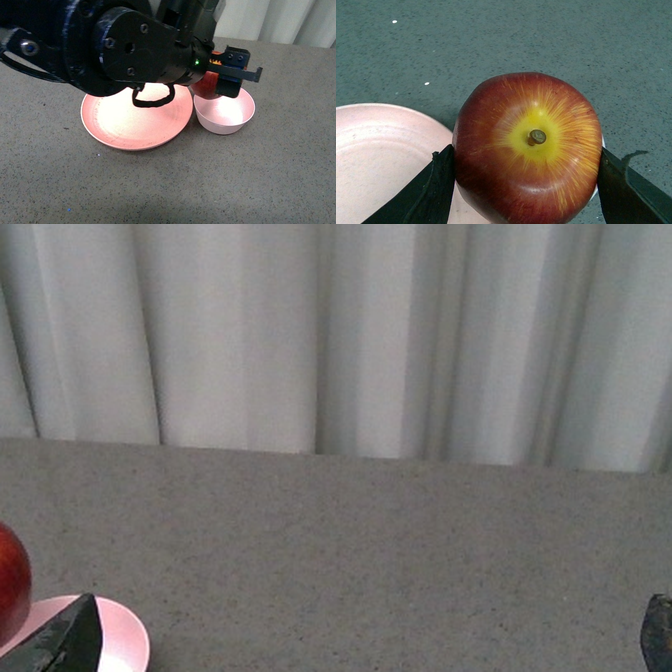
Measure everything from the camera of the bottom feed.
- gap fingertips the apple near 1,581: 309 mm
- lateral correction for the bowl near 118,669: Left
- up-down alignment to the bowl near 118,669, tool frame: 266 mm down
